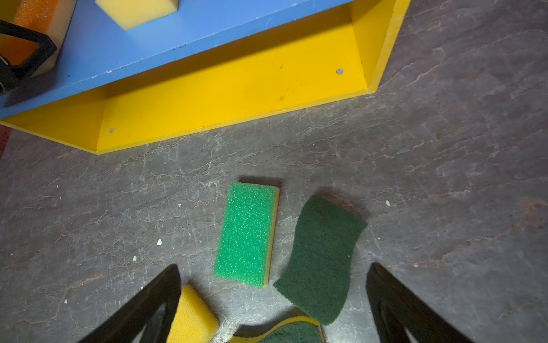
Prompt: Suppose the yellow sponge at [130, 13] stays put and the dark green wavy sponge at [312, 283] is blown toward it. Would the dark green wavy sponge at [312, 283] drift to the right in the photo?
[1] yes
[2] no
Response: [2]

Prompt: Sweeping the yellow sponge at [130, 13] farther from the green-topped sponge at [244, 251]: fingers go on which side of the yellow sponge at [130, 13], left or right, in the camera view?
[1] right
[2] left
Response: [1]

